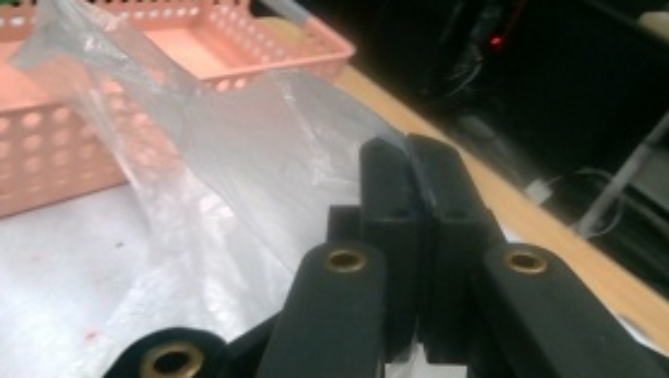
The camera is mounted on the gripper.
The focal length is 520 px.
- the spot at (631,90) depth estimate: 1506 millimeters
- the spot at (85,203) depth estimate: 338 millimeters
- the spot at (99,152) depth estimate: 323 millimeters
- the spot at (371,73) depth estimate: 1678 millimeters
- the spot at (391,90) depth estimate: 1725 millimeters
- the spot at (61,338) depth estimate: 269 millimeters
